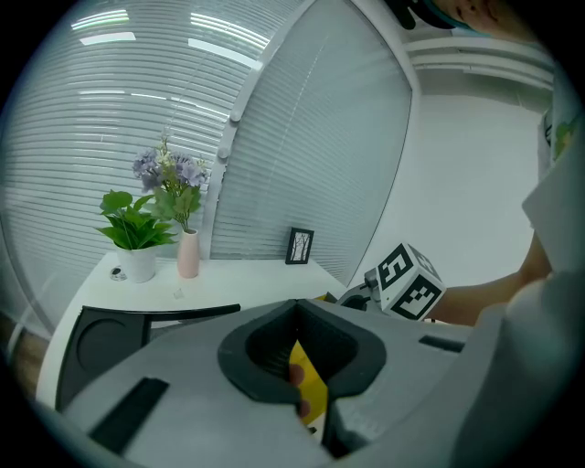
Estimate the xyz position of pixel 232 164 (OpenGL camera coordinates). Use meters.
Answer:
(-0.186, 0.211, -0.375)

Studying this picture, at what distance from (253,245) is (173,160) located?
1.261ft

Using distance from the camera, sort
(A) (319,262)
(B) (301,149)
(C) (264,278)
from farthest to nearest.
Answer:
(A) (319,262)
(B) (301,149)
(C) (264,278)

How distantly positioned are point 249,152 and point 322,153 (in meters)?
0.300

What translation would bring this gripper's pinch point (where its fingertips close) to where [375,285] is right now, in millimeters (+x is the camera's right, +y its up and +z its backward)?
(114, -26, -72)

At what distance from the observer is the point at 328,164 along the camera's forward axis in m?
0.557

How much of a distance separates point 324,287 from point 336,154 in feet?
1.867

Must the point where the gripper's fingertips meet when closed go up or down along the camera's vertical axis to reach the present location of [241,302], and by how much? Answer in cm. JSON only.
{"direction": "down", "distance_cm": 11.7}

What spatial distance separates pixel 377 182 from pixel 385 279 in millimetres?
863

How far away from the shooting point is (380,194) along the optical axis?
2.861 ft

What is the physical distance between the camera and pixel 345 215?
2.425 feet

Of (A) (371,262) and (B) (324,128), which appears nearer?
(B) (324,128)

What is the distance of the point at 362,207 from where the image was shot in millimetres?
806

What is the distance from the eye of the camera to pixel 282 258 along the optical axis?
61.5cm

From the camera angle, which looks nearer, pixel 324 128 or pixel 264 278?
pixel 264 278

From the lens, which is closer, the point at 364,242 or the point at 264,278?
the point at 264,278

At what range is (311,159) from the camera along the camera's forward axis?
505mm

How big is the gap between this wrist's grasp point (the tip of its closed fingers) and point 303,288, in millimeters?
362

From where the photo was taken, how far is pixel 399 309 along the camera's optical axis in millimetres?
124

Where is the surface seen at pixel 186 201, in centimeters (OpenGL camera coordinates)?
(-21.7, 6.4, -23.5)

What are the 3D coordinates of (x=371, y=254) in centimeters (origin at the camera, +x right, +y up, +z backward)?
(63.2, -17.6, -103.1)

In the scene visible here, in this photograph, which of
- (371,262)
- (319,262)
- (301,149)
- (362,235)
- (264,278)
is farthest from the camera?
(371,262)

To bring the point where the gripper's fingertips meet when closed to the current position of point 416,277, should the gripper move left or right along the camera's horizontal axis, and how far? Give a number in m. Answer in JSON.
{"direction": "right", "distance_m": 0.122}

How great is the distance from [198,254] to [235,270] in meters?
0.133

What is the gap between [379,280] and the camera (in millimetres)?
167

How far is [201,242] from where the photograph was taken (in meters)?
0.387

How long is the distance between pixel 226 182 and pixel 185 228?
18.9cm
